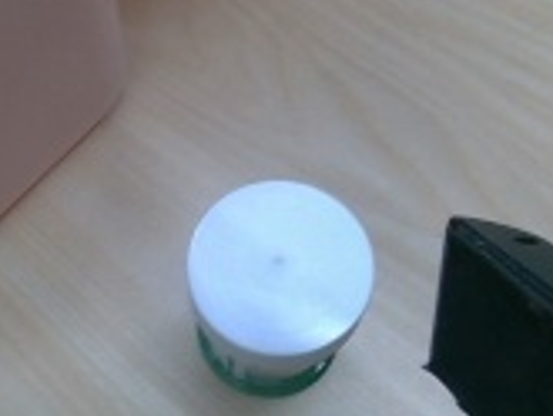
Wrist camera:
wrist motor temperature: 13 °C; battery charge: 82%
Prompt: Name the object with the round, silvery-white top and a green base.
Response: A small container with a lid

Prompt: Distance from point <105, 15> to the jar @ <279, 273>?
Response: around 0.088 m

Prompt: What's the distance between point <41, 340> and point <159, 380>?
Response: around 0.036 m

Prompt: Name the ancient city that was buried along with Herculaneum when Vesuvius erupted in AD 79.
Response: Pompeii

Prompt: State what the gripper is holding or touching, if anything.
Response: The gripper doesn't appear to be holding or touching anything.

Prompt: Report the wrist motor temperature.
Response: 13 °C

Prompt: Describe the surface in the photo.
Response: It is a light, wood-grained surface, like a tabletop.

